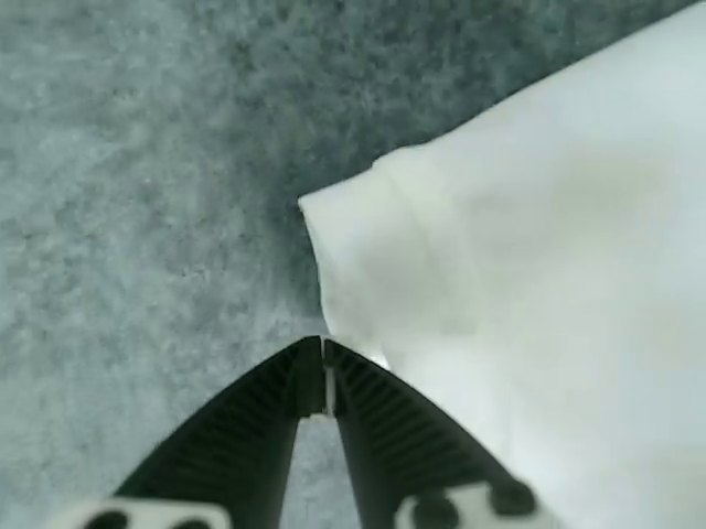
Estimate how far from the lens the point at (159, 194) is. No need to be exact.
12 centimetres
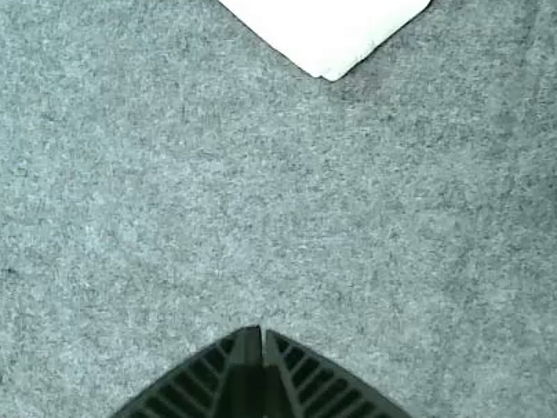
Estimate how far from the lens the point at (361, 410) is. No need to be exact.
10 centimetres
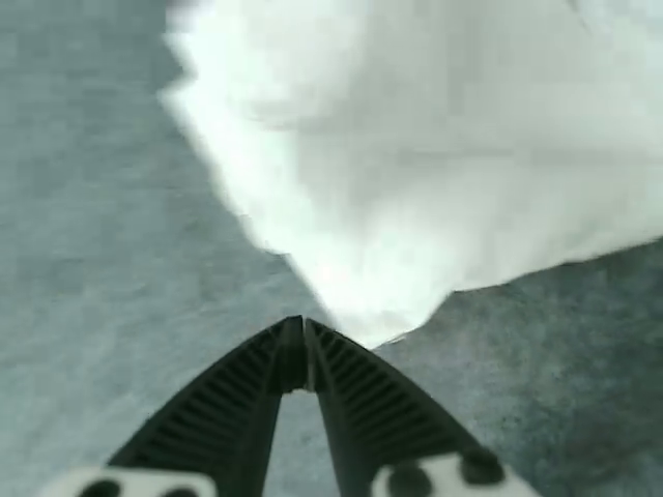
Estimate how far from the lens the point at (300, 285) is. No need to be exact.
20 centimetres
